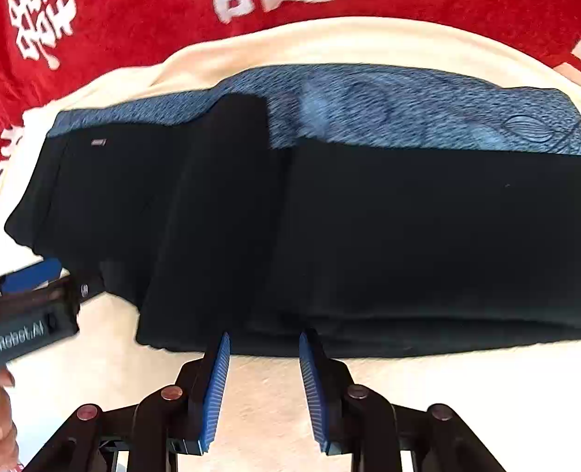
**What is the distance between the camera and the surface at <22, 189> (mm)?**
303 mm

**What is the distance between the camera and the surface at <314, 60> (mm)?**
220 mm

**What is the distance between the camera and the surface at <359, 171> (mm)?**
161 mm

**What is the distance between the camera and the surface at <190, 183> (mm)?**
191 mm

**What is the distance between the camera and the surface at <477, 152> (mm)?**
150 mm

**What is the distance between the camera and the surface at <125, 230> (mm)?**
211 mm

